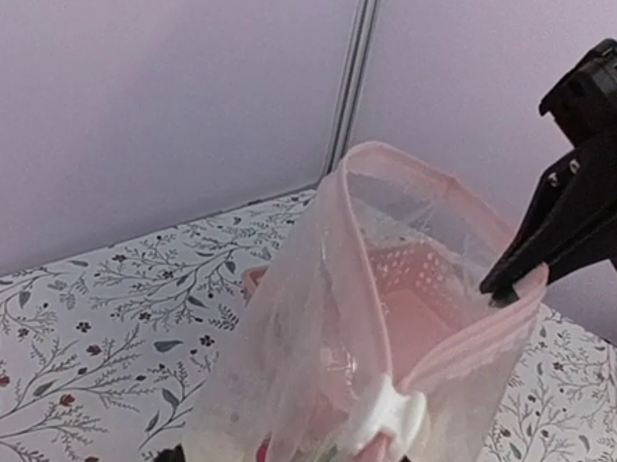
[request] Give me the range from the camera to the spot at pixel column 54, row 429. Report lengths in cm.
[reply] 36.3 cm.
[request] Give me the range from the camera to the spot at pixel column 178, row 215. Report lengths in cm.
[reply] 74.1 cm.
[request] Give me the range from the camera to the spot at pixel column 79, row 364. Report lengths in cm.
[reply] 43.7 cm.
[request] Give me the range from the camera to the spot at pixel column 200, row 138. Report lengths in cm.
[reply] 70.4 cm.
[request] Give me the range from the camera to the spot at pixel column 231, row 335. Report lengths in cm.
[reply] 52.6 cm.
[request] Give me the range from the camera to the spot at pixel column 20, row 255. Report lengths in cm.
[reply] 54.2 cm.
